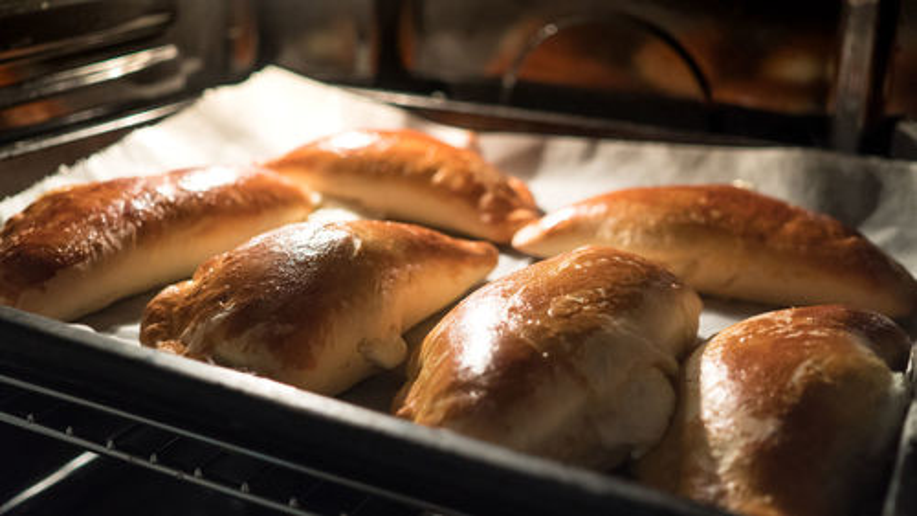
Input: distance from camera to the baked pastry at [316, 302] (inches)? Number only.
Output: 21
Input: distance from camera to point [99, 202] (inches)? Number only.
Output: 24
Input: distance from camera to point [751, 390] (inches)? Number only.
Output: 19
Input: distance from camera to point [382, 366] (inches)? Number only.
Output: 21
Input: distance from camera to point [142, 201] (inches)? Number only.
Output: 24
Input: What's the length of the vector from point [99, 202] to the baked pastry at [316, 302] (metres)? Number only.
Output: 0.13
